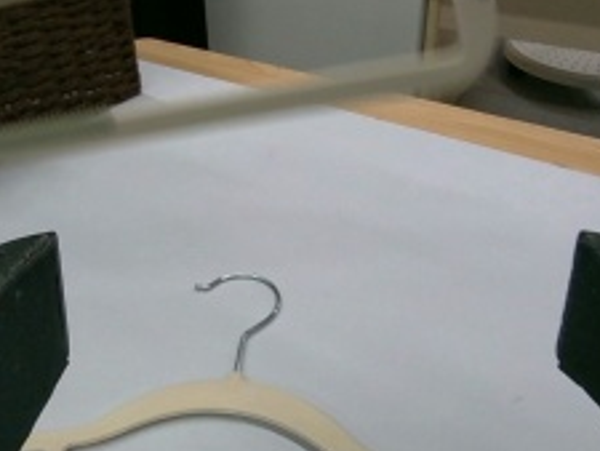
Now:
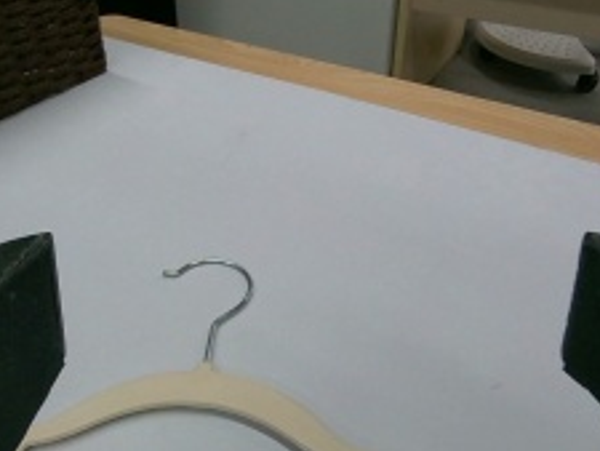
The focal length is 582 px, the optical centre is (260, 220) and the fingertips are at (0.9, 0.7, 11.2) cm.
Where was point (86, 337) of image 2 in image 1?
[122, 347]
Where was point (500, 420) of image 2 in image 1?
[519, 432]
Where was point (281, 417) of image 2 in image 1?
[307, 425]
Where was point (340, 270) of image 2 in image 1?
[365, 286]
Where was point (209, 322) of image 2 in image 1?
[239, 334]
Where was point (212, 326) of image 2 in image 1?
[241, 338]
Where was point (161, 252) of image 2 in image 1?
[193, 267]
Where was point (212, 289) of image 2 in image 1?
[241, 302]
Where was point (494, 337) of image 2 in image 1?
[515, 353]
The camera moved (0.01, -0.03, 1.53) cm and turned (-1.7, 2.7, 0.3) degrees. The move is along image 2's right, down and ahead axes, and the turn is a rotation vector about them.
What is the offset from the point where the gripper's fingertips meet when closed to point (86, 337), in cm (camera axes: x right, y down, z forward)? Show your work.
Same point in image 1: (122, 347)
Lens distortion: small
Without the rotation = (122, 347) rotated by (1.7, -2.7, -0.3) degrees = (94, 331)
Parallax in x = 94 - 86 = 8 px, too small to triangulate
Depth by eye ~ 29.8 cm
Right of the camera = (x - centre x) * depth / focal length = (86 - 260) * 29.8 / 582 = -8.9 cm
Down from the camera = (y - centre y) * depth / focal length = (337 - 220) * 29.8 / 582 = 6.0 cm
Offset = (right, down, depth) - fingertips = (-8.9, 6.0, 29.8) - (0.9, 0.7, 11.2) = (-9.8, 5.3, 18.6) cm
Would closing now pinch that exact spot? no
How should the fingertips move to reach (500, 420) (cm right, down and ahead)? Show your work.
Same point in image 1: (519, 432)
Lens distortion: small, but the shift is too small to rely on once the turn is undone
Depth by eye ~ 25.2 cm
Right of the camera = (x - centre x) * depth / focal length = (500 - 260) * 25.2 / 582 = 10.4 cm
Down from the camera = (y - centre y) * depth / focal length = (420 - 220) * 25.2 / 582 = 8.7 cm
Offset = (right, down, depth) - fingertips = (10.4, 8.7, 25.2) - (0.9, 0.7, 11.2) = (9.5, 8.0, 14.0) cm
Would closing now pinch that exact spot? no
